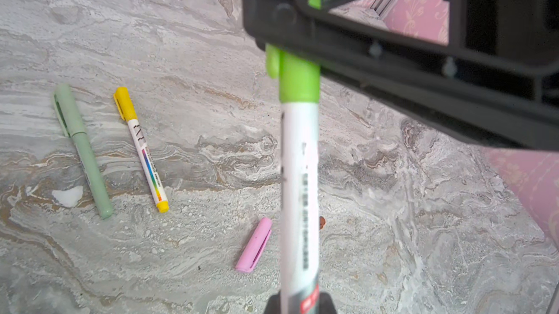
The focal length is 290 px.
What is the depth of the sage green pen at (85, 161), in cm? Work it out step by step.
Actual size ~ 13.6 cm
Edges: (57, 86), (107, 217)
Size in pixels = sqrt((107 - 57)**2 + (217 - 86)**2) = 140 px
Depth = focal length * actual size / size in pixels = 290 * 13.6 / 140 = 28.2 cm
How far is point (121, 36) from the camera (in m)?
0.361
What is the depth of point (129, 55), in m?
0.351
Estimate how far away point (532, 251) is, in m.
0.535
